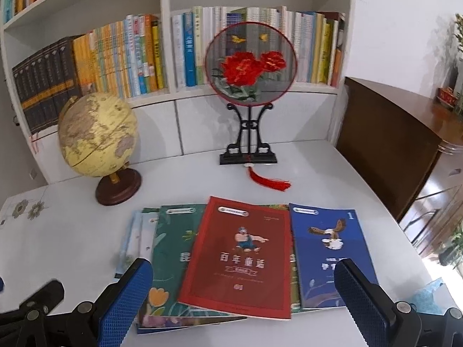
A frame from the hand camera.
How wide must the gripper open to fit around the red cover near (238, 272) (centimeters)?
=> It's about 16.6 centimeters across.
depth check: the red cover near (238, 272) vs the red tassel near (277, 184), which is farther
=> I think the red tassel.
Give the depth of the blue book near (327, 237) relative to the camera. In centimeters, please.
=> Depth: 40.6 centimeters.
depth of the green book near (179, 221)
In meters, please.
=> That's 0.397 meters.
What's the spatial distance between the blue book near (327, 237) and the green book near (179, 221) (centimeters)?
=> Close to 29.2 centimeters.
